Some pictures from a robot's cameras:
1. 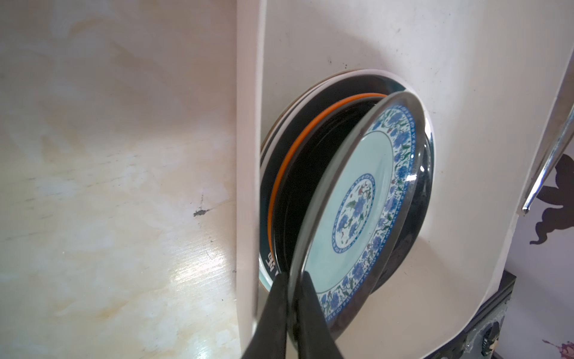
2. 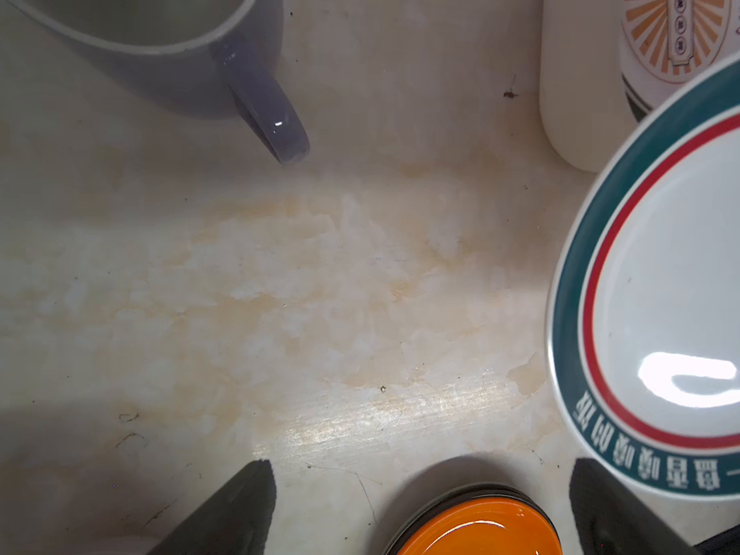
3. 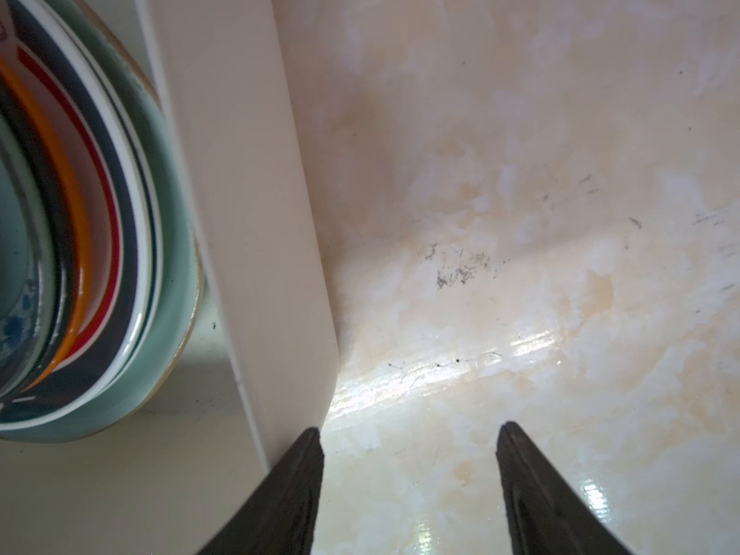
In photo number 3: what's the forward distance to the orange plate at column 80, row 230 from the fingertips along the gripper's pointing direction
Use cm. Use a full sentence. Moving straight along its axis, the tool tip reaches the level of the orange plate at column 80, row 230 after 4 cm.
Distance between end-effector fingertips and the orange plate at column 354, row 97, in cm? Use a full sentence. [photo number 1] The distance from the fingertips to the orange plate at column 354, row 97 is 11 cm.
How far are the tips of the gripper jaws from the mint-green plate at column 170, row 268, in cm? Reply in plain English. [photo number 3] Distance from the fingertips to the mint-green plate at column 170, row 268: 11 cm.
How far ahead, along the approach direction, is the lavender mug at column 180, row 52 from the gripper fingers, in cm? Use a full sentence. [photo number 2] Along the gripper's pointing direction, the lavender mug at column 180, row 52 lies ahead of the fingertips by 7 cm.
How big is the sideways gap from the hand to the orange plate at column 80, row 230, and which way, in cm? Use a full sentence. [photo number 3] To line the gripper up with the orange plate at column 80, row 230, it needs to move 12 cm left.
